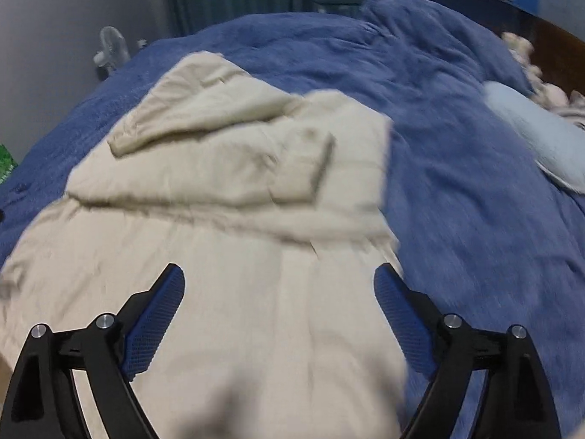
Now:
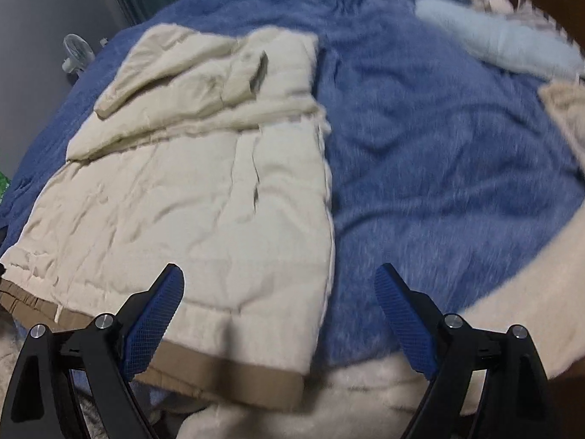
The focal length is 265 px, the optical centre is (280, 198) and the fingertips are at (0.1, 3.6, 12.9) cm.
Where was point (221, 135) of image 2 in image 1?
[263, 243]
